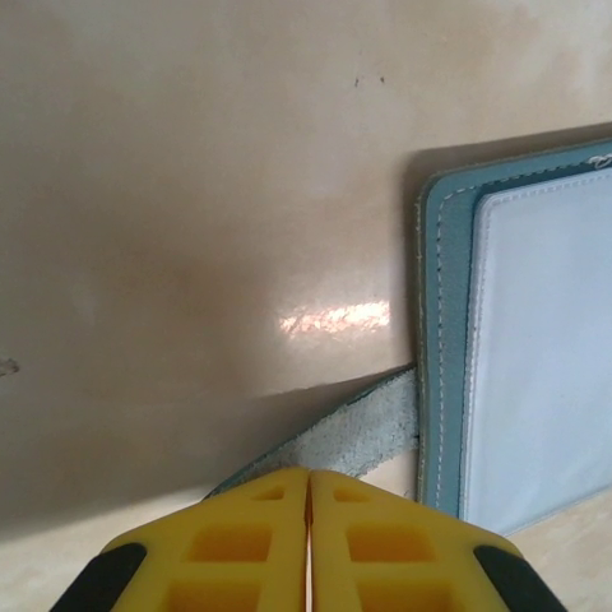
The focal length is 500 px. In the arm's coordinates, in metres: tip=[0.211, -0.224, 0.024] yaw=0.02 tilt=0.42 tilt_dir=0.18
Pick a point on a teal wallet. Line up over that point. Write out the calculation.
Teal wallet: at (568, 370)
Where the gripper would land: (288, 456)
Error right in the picture ≈ 0.066 m
Error up in the picture ≈ 0.010 m
Picture right, in the arm's axes = (cos(yaw), sin(yaw)) = (cos(0.02), sin(0.02)) = (1.000, 0.020)
Picture up, in the arm's axes = (-sin(yaw), cos(yaw)) = (-0.020, 1.000)
Move = error right * picture right + error up * picture up = 0.066 * (1.000, 0.020) + 0.010 * (-0.020, 1.000) = (0.066, 0.011) m
Target = tip + move = (0.211, -0.224) + (0.066, 0.011) = (0.277, -0.213) m
Length of the move = sqrt(0.066^2 + 0.011^2) = 0.067 m
Lined up before moving (within 0.02 m)? 0.067 >= 0.02, so no
